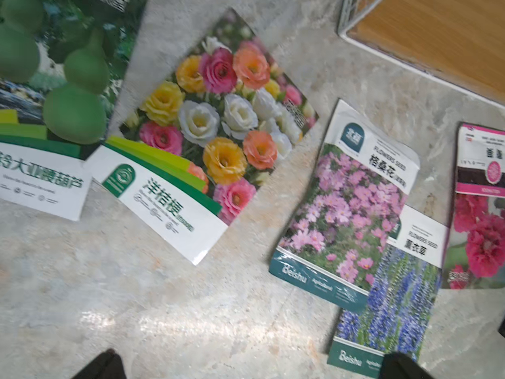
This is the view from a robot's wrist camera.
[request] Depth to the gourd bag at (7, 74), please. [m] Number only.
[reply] 0.198
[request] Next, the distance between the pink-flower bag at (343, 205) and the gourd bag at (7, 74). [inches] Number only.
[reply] 11.4
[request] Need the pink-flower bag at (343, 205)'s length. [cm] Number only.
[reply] 16.6
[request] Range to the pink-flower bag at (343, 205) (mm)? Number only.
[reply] 266
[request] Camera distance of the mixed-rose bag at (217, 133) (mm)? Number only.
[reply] 236
